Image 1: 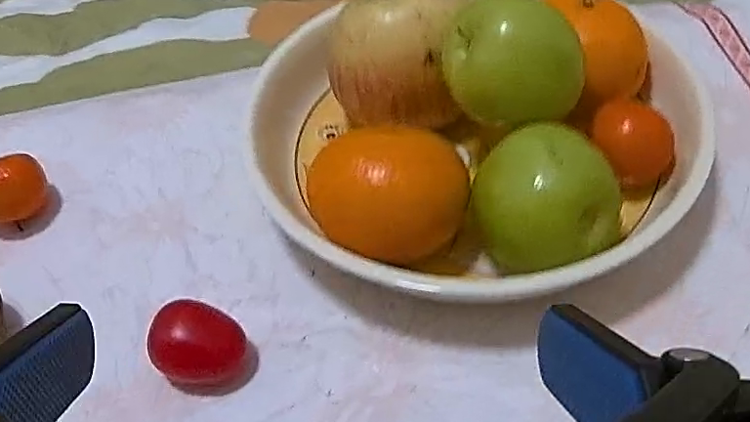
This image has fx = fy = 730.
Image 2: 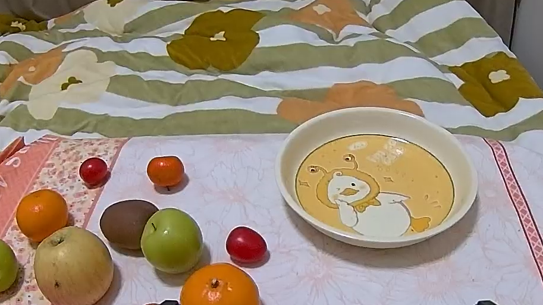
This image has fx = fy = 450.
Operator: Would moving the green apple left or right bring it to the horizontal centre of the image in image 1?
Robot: left
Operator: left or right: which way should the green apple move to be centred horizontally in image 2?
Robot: right
